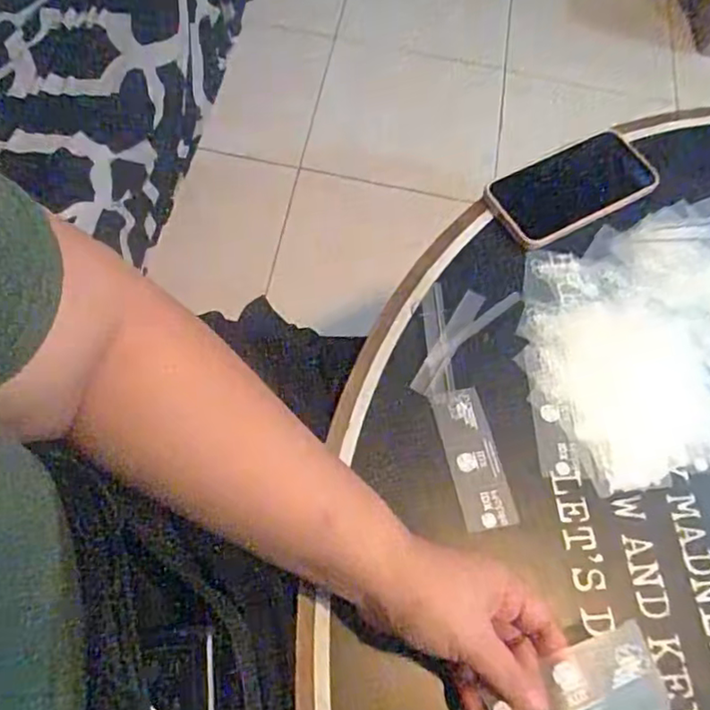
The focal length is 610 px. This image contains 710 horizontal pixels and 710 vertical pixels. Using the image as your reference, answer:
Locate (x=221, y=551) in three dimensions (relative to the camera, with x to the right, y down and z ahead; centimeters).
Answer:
(-7.3, 10.8, 33.3)

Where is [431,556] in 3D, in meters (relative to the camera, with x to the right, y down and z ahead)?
(0.044, 0.115, 0.354)

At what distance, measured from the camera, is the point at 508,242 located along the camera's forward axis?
53.4cm

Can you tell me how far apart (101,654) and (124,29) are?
40.94 inches

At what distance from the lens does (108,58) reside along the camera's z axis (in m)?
1.026

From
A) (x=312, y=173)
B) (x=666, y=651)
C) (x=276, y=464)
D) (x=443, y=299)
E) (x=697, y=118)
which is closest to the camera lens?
(x=276, y=464)

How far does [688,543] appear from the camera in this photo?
0.446 m

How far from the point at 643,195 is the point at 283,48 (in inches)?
50.63

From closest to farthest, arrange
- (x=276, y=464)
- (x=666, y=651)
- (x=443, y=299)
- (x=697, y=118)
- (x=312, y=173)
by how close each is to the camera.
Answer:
(x=276, y=464), (x=666, y=651), (x=443, y=299), (x=697, y=118), (x=312, y=173)

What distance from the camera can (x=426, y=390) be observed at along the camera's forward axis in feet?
1.543

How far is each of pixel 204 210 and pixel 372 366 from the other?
3.438ft

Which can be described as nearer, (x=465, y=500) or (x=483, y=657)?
(x=483, y=657)

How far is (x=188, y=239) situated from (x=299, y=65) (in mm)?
565

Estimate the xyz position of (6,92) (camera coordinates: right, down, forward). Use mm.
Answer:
(-551, -415, 930)

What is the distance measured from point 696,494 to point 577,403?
102 millimetres

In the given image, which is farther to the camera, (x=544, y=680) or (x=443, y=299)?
(x=443, y=299)

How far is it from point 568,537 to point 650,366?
159 mm

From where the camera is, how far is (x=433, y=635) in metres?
0.344

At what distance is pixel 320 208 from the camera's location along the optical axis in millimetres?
1384

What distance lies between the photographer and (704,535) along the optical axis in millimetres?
449

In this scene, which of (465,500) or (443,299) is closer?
(465,500)

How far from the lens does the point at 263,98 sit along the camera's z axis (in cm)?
166.3

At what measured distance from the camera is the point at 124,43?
3.347ft
